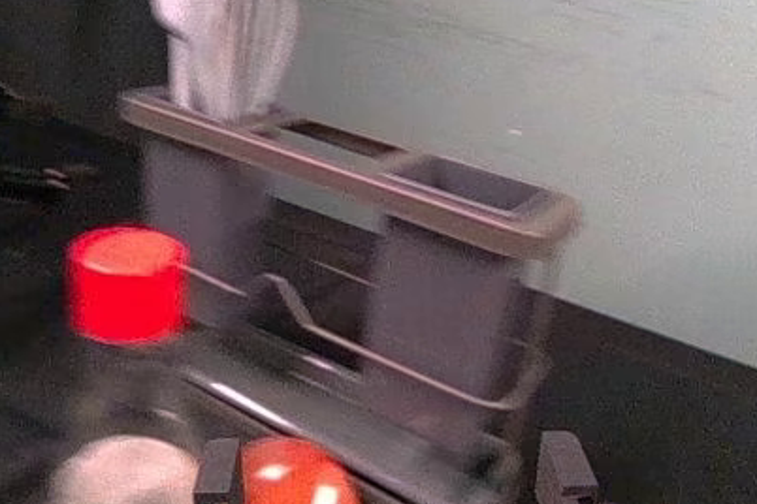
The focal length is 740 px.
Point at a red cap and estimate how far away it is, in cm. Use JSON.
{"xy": [121, 269], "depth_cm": 19.7}
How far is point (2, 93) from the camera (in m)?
0.493
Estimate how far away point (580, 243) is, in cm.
88.1
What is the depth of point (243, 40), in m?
0.388
